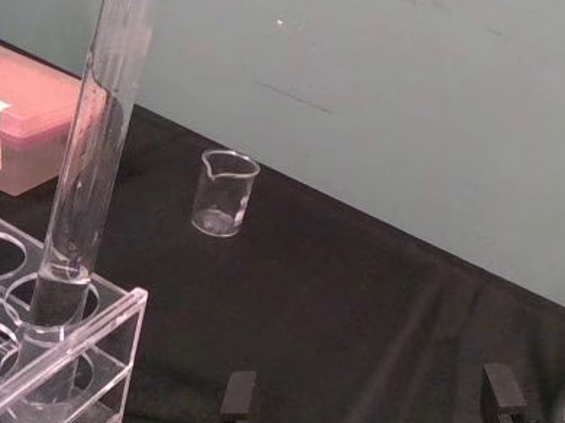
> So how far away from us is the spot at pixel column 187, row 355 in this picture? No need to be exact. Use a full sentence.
Along the camera's viewing axis, the spot at pixel column 187, row 355 is 31 cm out.
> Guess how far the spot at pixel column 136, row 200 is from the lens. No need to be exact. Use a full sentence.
The depth of the spot at pixel column 136, row 200 is 41 cm.
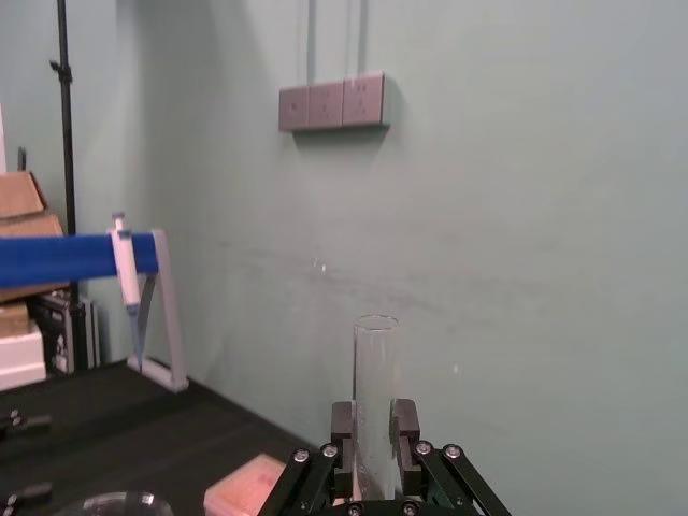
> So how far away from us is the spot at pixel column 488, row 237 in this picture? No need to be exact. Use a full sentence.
Along the camera's viewing axis, the spot at pixel column 488, row 237 is 71 cm out.
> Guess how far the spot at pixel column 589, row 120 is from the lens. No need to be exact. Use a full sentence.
The depth of the spot at pixel column 589, row 120 is 60 cm.
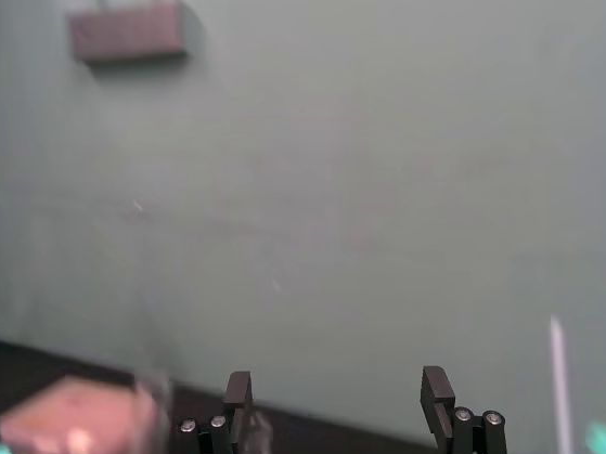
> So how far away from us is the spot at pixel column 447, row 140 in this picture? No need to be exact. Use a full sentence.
Along the camera's viewing axis, the spot at pixel column 447, row 140 is 67 cm out.
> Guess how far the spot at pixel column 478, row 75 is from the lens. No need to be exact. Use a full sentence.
The depth of the spot at pixel column 478, row 75 is 64 cm.
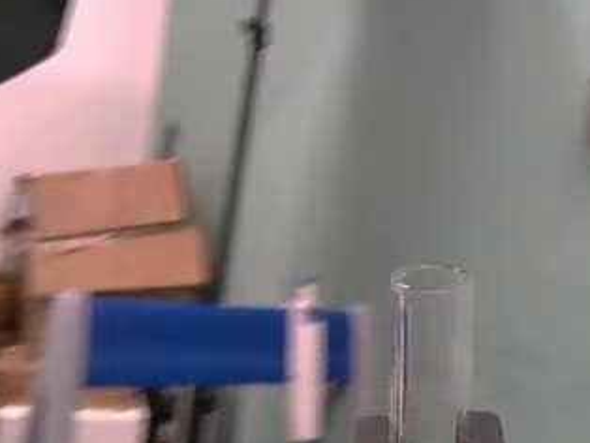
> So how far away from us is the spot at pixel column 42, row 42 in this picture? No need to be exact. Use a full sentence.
Along the camera's viewing axis, the spot at pixel column 42, row 42 is 125 cm out.
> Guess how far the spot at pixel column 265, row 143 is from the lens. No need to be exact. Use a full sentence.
The depth of the spot at pixel column 265, row 143 is 179 cm.
